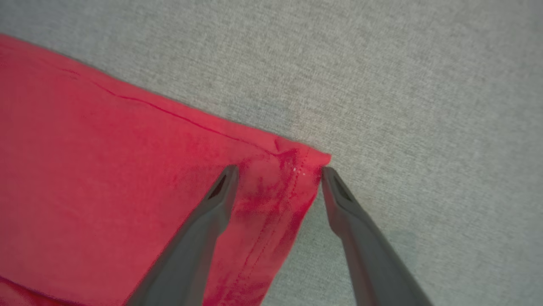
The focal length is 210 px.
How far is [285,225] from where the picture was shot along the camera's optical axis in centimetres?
11.4

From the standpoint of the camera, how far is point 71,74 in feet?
0.352

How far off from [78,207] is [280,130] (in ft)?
0.403

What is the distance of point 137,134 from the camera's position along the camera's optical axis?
0.110 meters

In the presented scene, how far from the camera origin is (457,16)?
109 mm

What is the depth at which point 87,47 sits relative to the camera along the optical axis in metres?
0.109

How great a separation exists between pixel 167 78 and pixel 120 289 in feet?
0.420

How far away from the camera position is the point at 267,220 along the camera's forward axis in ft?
0.373

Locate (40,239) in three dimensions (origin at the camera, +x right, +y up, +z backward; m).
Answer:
(-0.140, -0.053, -0.120)

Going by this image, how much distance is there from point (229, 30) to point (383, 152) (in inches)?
4.10

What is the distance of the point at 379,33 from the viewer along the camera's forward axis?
0.357 ft

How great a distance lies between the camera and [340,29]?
0.108m

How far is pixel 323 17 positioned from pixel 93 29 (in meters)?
0.123

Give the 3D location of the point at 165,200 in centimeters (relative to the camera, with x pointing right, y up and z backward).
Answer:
(-5.8, -2.7, -11.4)

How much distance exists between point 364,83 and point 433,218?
8.6 cm

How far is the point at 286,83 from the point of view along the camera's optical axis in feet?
0.360

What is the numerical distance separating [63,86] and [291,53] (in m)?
0.124

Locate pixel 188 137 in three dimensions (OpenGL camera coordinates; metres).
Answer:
(-0.043, 0.008, -0.110)
